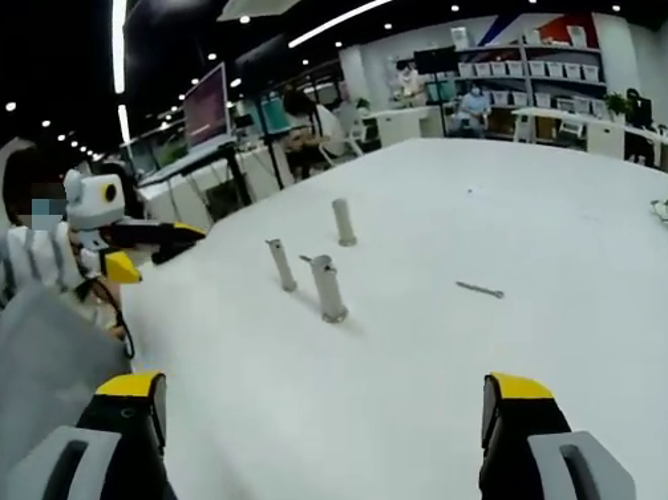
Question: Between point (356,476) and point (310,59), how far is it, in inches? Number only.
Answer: 259.8

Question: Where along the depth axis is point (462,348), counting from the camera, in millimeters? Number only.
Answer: 202

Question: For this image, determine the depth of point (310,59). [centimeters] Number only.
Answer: 511.3

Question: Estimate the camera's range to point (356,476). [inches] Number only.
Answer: 5.2

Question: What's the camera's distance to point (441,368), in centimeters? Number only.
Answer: 19.2

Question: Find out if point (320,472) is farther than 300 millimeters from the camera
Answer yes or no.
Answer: no

